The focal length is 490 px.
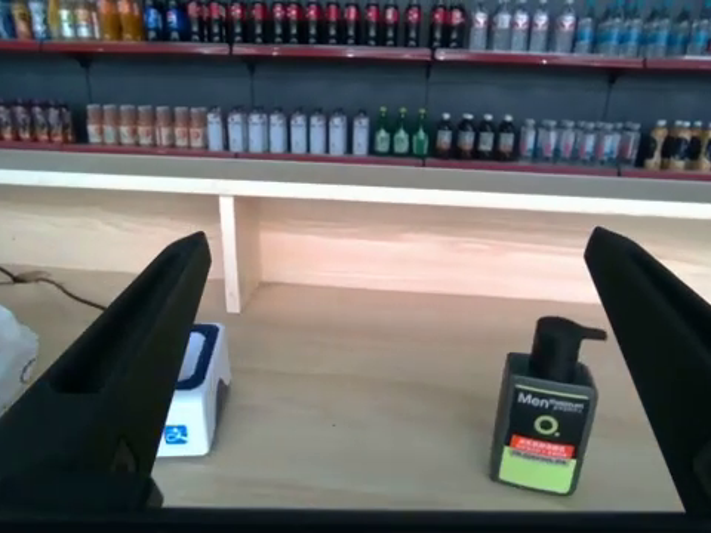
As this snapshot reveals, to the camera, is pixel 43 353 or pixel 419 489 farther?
pixel 43 353

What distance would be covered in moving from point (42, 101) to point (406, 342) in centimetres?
210.9

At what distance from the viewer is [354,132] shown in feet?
6.474

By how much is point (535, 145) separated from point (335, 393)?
159.0cm

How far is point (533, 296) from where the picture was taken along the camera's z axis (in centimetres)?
60.3

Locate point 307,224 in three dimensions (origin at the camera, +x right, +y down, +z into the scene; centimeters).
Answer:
(-6.0, -5.1, 59.3)

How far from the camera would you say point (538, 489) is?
13.43 inches

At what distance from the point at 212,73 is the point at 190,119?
238mm

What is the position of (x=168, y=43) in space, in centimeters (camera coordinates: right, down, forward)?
(-73.6, -87.4, 190.0)

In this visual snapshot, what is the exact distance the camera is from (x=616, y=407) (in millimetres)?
422

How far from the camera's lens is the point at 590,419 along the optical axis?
1.055 feet

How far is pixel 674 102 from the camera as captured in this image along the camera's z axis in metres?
1.841

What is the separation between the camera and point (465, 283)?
1.980 feet

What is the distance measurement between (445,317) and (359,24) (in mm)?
1596

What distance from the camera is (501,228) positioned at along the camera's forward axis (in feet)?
1.859

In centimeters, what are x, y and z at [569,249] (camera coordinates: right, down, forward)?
(25.3, -2.0, 56.9)

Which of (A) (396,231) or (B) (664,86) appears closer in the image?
(A) (396,231)

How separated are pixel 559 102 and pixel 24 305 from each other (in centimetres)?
192.8

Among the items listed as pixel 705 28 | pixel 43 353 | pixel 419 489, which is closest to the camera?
pixel 419 489

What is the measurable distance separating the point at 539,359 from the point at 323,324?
0.876ft

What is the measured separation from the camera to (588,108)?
1902 millimetres

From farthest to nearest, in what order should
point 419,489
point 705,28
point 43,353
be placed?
point 705,28 > point 43,353 > point 419,489

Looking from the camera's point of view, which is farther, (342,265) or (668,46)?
(668,46)
